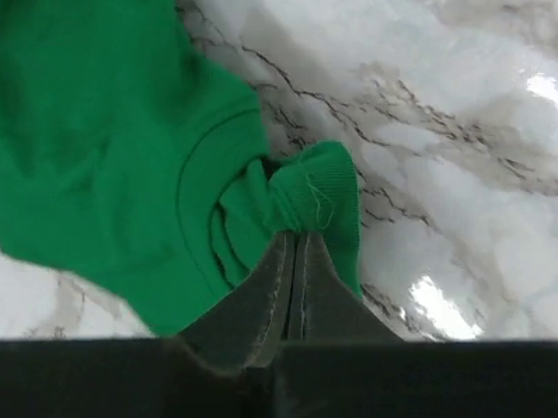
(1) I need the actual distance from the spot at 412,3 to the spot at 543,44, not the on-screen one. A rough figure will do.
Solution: 6 cm
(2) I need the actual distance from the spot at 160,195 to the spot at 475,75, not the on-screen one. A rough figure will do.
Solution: 16 cm
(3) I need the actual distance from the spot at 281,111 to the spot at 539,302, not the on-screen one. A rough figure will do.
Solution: 15 cm
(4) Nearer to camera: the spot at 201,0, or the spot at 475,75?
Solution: the spot at 475,75
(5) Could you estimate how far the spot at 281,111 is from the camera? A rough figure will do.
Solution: 27 cm
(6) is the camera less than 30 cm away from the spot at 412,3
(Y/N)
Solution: Y
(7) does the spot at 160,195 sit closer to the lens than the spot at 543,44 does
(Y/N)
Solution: N
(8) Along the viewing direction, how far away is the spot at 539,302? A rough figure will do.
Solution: 25 cm
